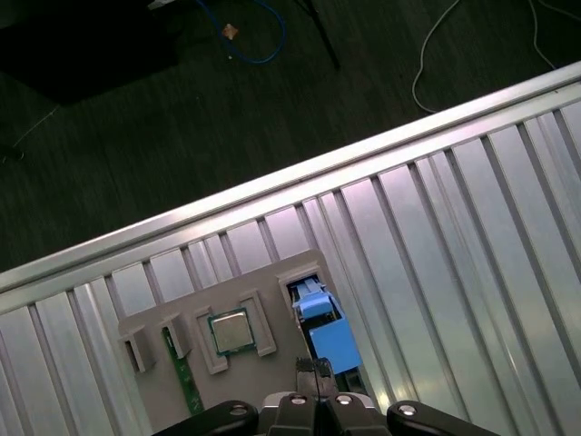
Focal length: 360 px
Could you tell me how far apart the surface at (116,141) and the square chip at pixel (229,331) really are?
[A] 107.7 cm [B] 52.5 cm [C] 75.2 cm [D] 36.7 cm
[A] 107.7 cm
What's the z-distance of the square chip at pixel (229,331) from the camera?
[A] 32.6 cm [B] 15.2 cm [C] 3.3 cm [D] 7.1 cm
[A] 32.6 cm
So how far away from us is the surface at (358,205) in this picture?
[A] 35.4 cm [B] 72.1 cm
[A] 35.4 cm
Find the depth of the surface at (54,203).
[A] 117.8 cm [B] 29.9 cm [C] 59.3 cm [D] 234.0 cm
[A] 117.8 cm
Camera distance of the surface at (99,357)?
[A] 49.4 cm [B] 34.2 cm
[B] 34.2 cm
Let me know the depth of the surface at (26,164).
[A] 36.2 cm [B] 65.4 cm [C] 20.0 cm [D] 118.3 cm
[D] 118.3 cm
